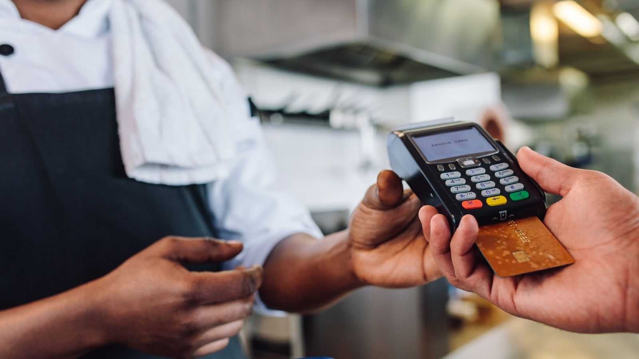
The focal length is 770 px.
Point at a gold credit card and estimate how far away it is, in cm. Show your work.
Location: (521, 246)
Edge pixels: (477, 241), (571, 255)
Apparent span = sqrt((571 - 477)^2 + (255 - 241)^2) = 95 px
Actual span: about 7.2 cm
Distance = focal length * actual span / apparent span = 770 * 7.2 / 95 = 58.4 cm
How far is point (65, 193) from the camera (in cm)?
79.5
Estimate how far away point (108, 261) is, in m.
0.813
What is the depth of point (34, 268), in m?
0.766
